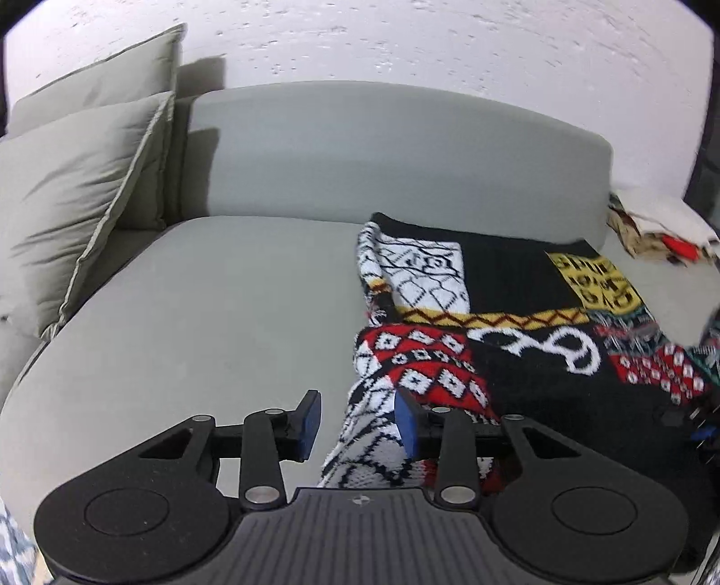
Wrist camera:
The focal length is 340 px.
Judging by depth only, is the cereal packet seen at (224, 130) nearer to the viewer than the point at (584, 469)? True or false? I don't see a cereal packet.
Please give distance of the point at (445, 71) from the sofa seen at (216, 315). Reply in plain English. The point at (445, 71) and the sofa seen at (216, 315) sit about 24.1 inches from each other.
